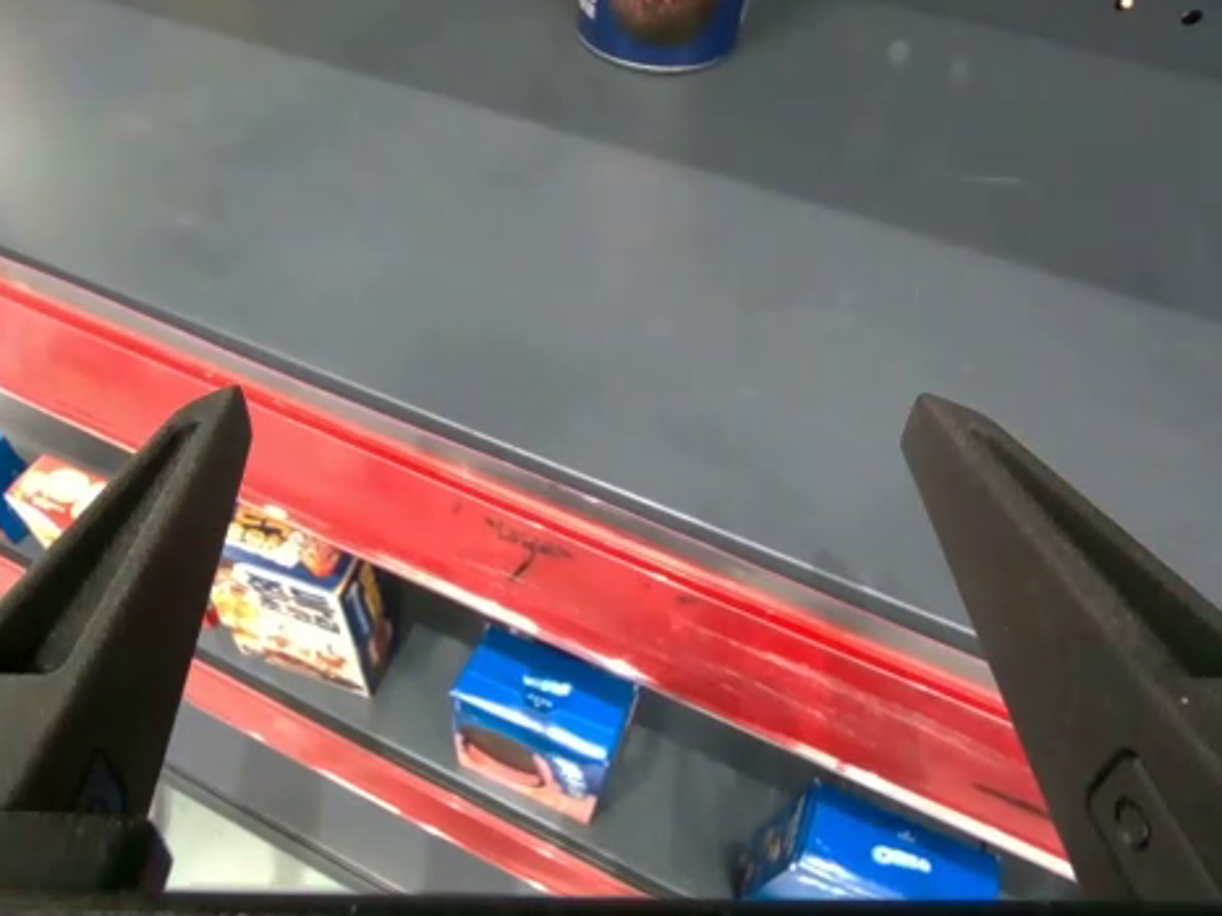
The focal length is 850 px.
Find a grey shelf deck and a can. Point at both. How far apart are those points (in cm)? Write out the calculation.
Grey shelf deck: pixel (650, 276), depth ≈ 29.4 cm
Can: pixel (658, 17), depth ≈ 34.4 cm
Gap in the image plane ≈ 11.6 cm
Depth gap = 34.4 - 29.4 = 5.0 cm
Total distance = sqrt(gap in the image plane^2 + depth gap^2) = sqrt(11.6^2 + 5.0^2) = 12.6 cm
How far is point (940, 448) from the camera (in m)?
0.115
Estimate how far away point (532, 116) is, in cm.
34.2
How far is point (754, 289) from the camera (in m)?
0.294
